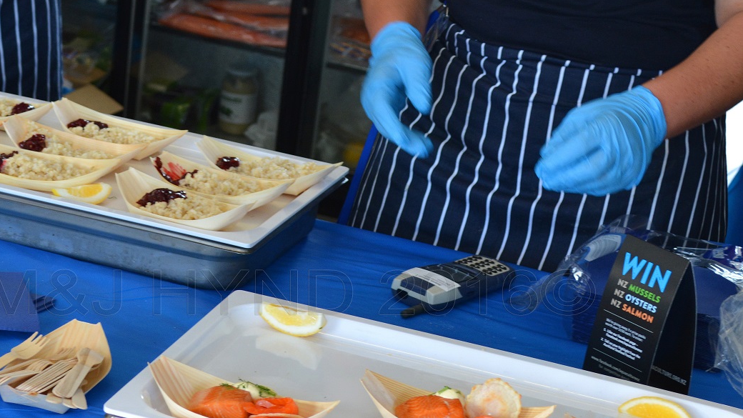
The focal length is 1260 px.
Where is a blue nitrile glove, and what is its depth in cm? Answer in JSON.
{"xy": [604, 144], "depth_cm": 120.7}
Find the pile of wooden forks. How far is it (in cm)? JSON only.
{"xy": [49, 376], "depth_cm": 98.2}
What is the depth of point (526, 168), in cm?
146.4
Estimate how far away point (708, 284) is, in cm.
112.9
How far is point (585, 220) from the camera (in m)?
1.458
